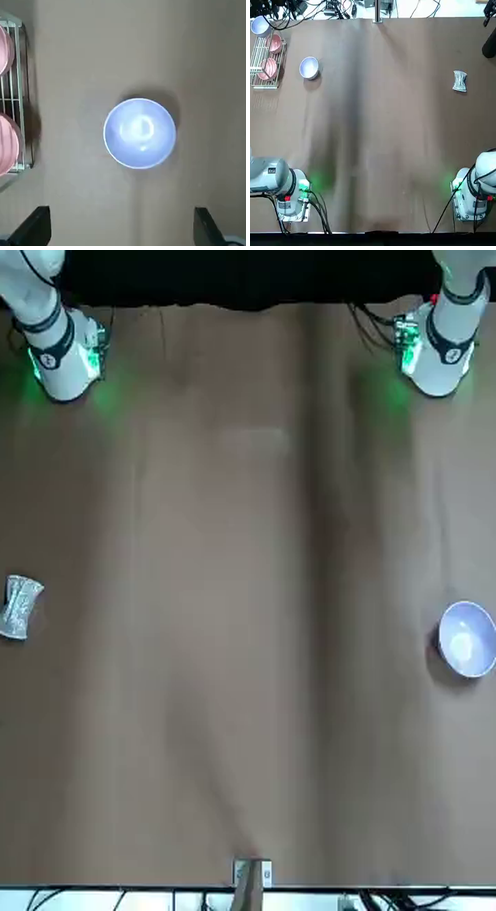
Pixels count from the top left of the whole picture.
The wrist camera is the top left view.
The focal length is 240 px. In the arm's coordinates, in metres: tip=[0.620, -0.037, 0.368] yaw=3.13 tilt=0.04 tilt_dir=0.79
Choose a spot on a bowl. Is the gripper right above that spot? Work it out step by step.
Bowl: at (139, 132)
Where the gripper would land: (140, 129)
Offset right in the image ≈ -0.002 m
Offset up in the image ≈ -0.007 m
Image right, in the arm's axes = (cos(yaw), sin(yaw)) = (cos(3.13), sin(3.13)) = (-1.000, 0.012)
Image up, in the arm's axes = (-sin(yaw), cos(yaw)) = (-0.012, -1.000)
Move = offset right × image right + offset up × image up = -0.002 × (-1.000, 0.012) + (-0.007) × (-0.012, -1.000) = (0.002, 0.007) m
New position = tip + move = (0.620, -0.037) + (0.002, 0.007) = (0.622, -0.030) m
Length of the move = √(0.002² + 0.007²) = 0.007 m
Lined up (within 0.02 m)? 0.007 < 0.02, so yes
